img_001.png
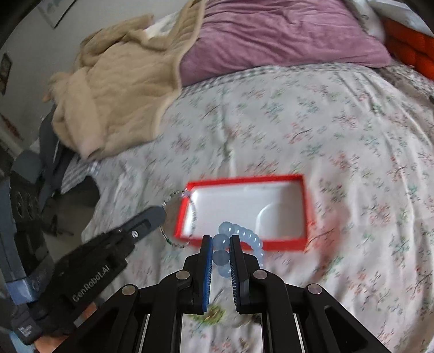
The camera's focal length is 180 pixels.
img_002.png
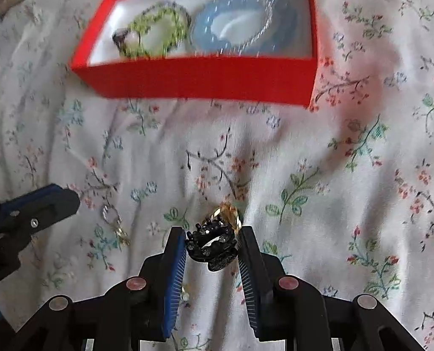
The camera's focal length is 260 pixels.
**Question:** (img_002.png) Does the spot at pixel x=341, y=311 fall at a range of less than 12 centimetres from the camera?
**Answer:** Yep.

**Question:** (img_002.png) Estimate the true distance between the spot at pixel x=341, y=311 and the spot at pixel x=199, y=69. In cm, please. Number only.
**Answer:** 14.8

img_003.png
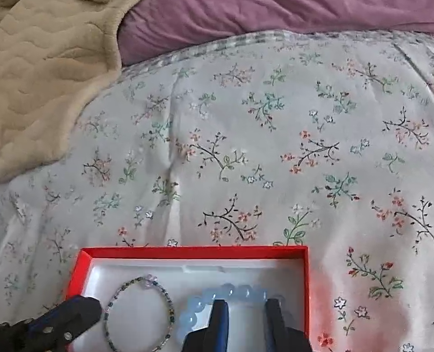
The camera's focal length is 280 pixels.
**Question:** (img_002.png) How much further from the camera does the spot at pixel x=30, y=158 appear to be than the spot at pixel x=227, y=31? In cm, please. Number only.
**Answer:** 7.3

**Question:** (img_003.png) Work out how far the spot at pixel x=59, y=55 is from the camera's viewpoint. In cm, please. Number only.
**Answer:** 46.5

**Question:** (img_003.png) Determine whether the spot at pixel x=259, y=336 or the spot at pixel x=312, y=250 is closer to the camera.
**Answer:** spot at pixel x=259, y=336

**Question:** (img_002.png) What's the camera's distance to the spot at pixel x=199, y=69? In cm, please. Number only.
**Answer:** 15.3

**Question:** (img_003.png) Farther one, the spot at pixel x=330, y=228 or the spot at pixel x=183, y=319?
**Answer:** spot at pixel x=330, y=228

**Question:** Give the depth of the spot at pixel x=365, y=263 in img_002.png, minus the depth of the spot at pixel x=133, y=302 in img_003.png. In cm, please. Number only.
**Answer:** -4.1

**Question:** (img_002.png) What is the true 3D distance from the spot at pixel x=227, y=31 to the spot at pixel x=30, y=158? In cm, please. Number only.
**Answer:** 24.5

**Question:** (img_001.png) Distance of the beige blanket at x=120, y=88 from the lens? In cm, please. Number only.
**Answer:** 58.5

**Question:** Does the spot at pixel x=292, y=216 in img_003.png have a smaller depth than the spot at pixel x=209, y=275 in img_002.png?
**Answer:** Nope.

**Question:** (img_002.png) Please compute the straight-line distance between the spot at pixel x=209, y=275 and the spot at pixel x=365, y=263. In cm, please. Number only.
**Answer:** 10.6

